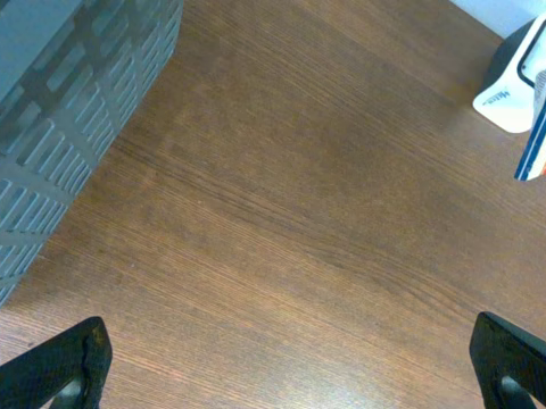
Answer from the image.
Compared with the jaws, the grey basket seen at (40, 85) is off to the left.
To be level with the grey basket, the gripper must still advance 96 mm.
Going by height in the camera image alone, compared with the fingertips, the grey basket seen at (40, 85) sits higher.
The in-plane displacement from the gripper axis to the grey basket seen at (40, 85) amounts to 110 mm left and 49 mm up.
